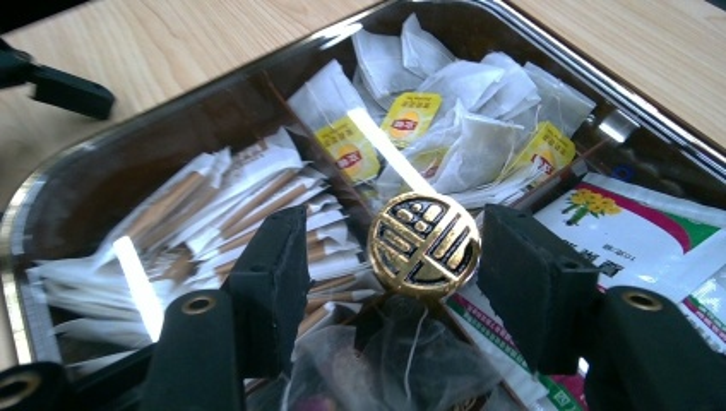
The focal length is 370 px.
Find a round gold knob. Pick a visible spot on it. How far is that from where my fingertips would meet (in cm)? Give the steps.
Where the fingertips would meet: pixel (391, 234), depth ≈ 11.2 cm
Round gold knob: pixel (423, 245), depth ≈ 9.2 cm
Forward = object depth - fingertip depth = 9.2 - 11.2 = -2.0 cm
Right of the fingertips ≈ 0.6 cm
Down from the fingertips ≈ 0.1 cm
Straight-line distance = √(forward² + right² + down²) = √((-2.0)² + 0.6² + 0.1²) = 2.1 cm
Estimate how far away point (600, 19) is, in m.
0.277
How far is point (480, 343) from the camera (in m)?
0.144
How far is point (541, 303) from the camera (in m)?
0.072
